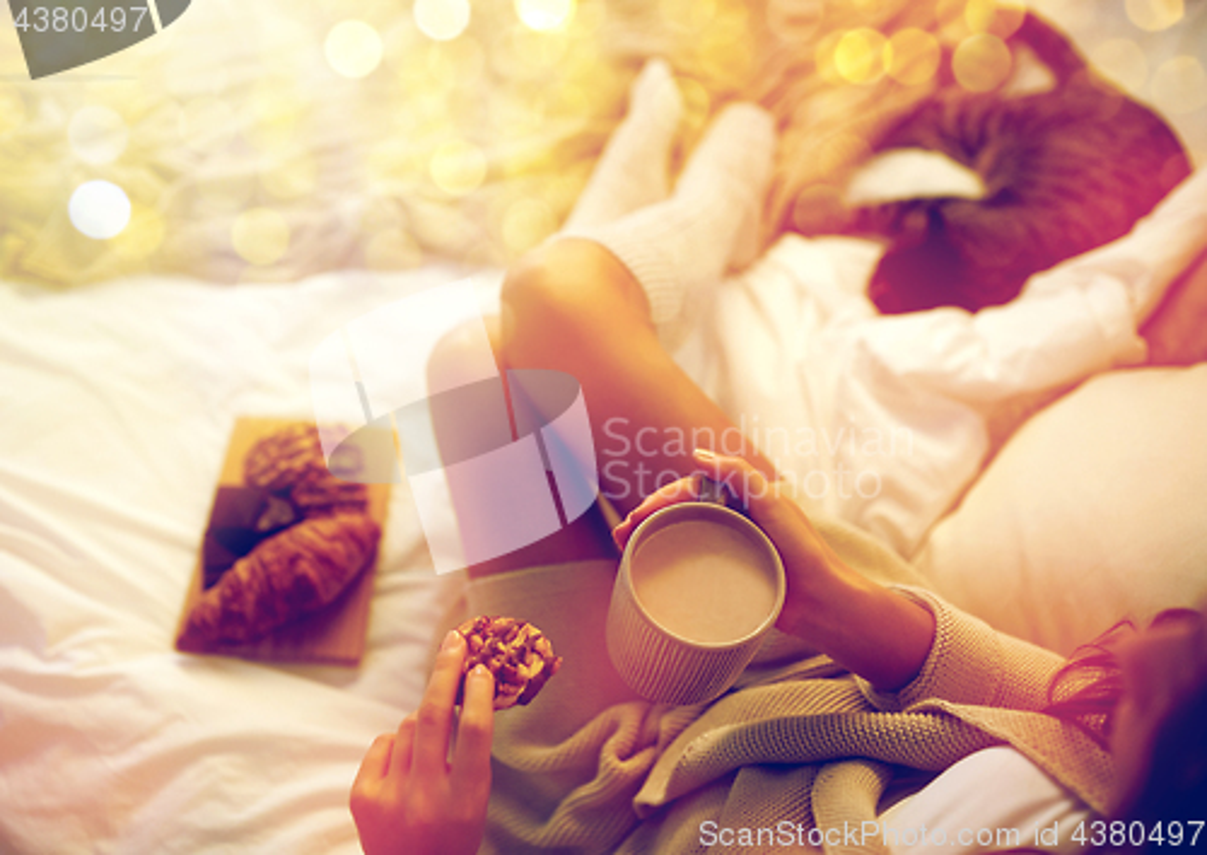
**Question:** Tell me the actual length of the croissant at (283, 580). (Unit: m)
**Answer:** About 0.155 metres, I think.

**Question:** which is deeper the croissant at (283, 580) or the cookie at (508, 658)
**Answer:** The more distant is the croissant.

**Question:** Before I do anything, I need to know how wide the cookie at (508, 658) is. (Unit: m)
**Answer:** Around 0.056 metres across.

**Question:** Grasp planning: width of the white ceramic mug at (694, 602) (m)?
**Answer:** I'd put it at 0.075 metres.

**Question:** What does the croissant at (283, 580) measure across (m)?
**Answer:** 0.057 metres wide.

